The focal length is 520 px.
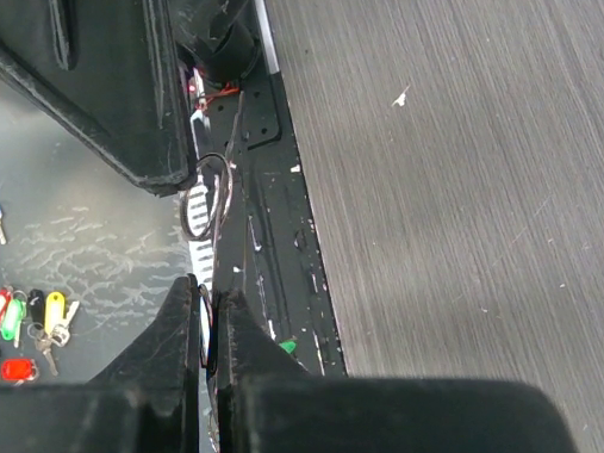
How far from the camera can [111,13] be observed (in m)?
0.110

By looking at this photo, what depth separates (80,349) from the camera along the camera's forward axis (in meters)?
0.523

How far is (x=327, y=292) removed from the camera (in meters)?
0.460

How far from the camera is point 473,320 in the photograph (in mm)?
423

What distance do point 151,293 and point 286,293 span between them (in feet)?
0.470

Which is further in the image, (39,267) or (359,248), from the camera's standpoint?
(39,267)

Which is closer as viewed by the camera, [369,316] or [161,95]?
[161,95]

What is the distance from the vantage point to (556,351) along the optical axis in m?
0.404

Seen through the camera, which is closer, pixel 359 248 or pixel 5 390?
pixel 5 390

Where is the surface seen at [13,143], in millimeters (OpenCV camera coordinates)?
(-364, -105, 606)

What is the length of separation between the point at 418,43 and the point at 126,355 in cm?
45.0

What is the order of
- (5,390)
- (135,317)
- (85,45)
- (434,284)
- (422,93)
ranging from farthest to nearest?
(135,317)
(422,93)
(434,284)
(85,45)
(5,390)

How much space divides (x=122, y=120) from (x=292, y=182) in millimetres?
379

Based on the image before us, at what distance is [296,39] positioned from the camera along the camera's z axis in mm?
512

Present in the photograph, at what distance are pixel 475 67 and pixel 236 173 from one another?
0.229 m

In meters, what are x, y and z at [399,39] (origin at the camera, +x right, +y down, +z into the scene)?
(0.085, -0.167, 0.481)

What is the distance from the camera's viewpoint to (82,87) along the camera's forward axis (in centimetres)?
10.8

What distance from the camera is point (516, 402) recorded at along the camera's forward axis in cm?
3.6

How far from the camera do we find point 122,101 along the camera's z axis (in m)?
0.110

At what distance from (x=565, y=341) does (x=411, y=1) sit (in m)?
0.311

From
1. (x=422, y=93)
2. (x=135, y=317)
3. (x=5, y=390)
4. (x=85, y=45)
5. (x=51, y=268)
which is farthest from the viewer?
(x=51, y=268)

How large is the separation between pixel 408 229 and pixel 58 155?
40.7 centimetres

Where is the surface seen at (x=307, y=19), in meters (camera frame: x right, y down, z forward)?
(0.004, -0.203, 0.513)
